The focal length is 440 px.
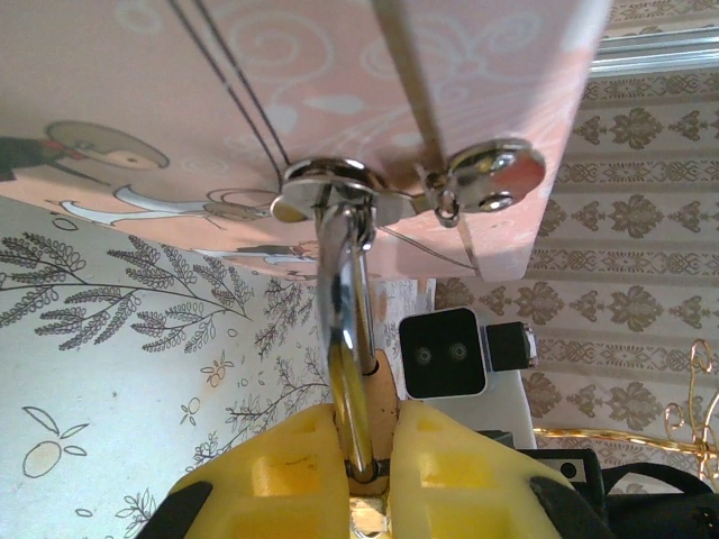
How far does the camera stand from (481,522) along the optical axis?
0.060 m

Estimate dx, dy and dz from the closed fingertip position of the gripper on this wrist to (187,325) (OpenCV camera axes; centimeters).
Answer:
(-6.0, -1.6, 5.0)

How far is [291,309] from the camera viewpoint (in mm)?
217

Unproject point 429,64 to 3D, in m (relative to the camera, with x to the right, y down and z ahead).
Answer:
(0.007, -0.022, 0.046)

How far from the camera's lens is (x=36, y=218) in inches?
3.76

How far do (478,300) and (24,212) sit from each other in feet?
2.216

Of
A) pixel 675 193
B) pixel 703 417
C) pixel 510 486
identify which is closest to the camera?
pixel 510 486

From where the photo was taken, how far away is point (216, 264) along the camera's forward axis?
0.517 feet

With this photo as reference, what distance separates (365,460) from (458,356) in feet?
0.467

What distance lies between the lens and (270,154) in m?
0.066

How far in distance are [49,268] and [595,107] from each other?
0.797 metres

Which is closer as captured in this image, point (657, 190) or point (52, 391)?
point (52, 391)

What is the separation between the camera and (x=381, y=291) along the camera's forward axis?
0.374 meters

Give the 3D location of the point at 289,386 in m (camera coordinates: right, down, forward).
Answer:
(-0.037, 0.058, 0.218)

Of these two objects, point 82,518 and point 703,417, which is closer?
point 82,518

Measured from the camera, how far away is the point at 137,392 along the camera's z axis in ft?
0.411

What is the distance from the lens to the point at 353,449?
0.244 ft

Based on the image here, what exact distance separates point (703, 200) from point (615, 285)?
0.177m

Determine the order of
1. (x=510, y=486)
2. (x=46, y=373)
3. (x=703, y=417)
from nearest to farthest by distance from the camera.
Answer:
(x=510, y=486) < (x=46, y=373) < (x=703, y=417)

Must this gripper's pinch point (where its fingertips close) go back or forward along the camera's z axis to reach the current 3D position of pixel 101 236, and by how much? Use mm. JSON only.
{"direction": "forward", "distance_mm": 18}

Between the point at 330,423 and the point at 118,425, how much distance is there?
72 millimetres

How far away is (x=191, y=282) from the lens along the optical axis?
0.145 m

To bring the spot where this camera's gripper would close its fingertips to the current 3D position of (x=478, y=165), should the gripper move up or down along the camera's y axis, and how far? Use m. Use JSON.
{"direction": "up", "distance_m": 0.049}

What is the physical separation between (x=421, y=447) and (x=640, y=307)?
0.700 m

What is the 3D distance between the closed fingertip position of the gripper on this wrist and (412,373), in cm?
12.6

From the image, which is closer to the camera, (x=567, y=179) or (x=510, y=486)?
(x=510, y=486)

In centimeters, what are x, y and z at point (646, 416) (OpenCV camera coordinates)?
(40.7, 21.0, 62.3)
